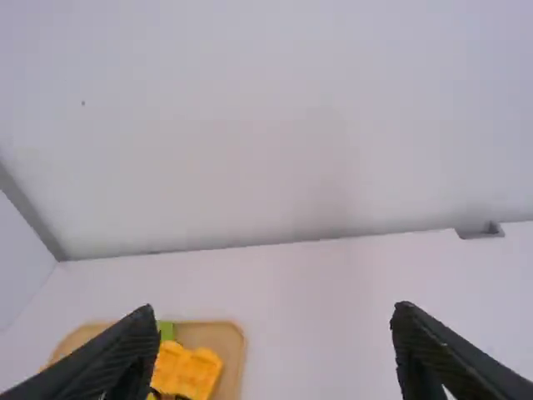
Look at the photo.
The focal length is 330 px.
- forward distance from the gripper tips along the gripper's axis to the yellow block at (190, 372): 18 cm
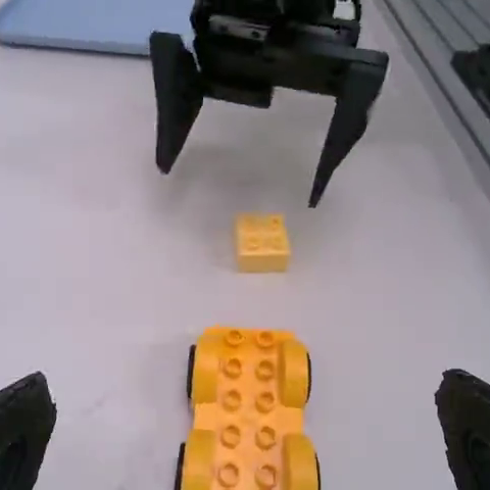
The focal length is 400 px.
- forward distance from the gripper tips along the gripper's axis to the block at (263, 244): 16 cm
